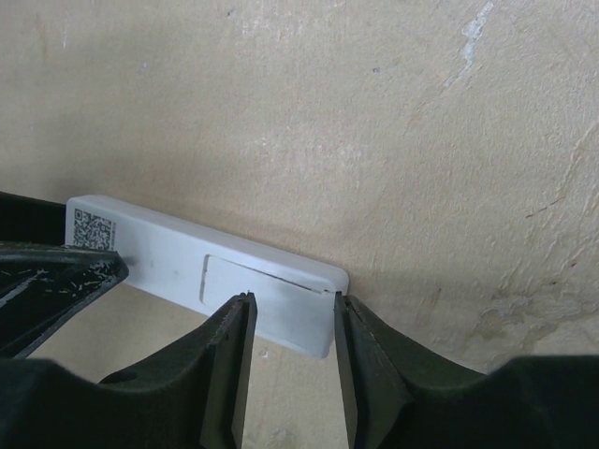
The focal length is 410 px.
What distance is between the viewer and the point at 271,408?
203 mm

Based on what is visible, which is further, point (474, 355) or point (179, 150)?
point (179, 150)

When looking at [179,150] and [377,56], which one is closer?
[377,56]

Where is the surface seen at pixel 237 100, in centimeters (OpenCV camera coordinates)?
(-2.8, -5.6, 18.5)

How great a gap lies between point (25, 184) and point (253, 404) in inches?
7.54

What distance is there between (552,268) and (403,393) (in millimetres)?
110

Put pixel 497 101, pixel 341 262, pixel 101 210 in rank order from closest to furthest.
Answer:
pixel 497 101
pixel 341 262
pixel 101 210

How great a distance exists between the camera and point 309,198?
0.178m

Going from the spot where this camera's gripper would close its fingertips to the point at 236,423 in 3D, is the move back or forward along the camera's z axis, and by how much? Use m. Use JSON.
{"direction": "back", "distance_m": 0.028}

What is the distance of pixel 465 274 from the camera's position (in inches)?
6.21

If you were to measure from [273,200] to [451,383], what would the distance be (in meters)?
0.129

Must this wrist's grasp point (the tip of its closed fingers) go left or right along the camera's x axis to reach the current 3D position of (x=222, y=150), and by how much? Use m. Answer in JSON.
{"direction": "left", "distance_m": 0.034}

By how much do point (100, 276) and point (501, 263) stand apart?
6.46 inches

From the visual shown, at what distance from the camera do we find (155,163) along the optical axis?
20.8cm

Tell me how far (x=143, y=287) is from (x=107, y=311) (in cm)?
6.2

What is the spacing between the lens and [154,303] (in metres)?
0.223

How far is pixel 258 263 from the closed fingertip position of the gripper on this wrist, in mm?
28

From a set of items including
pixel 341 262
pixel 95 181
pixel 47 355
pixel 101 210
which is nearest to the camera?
pixel 341 262

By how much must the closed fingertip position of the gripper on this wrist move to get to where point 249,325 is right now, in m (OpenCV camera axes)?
(-0.016, 0.009, 0.001)

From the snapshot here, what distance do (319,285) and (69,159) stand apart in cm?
16.8

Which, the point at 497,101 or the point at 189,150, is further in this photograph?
the point at 189,150

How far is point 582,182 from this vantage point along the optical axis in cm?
13.9

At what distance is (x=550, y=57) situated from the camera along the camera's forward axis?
5.39 inches

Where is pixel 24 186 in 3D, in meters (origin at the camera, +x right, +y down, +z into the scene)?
(-0.170, -0.023, 0.250)

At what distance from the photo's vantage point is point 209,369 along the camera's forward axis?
0.084m

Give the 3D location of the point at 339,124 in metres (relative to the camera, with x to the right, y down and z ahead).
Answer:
(0.016, -0.041, 0.168)

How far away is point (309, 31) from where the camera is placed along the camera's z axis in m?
0.167
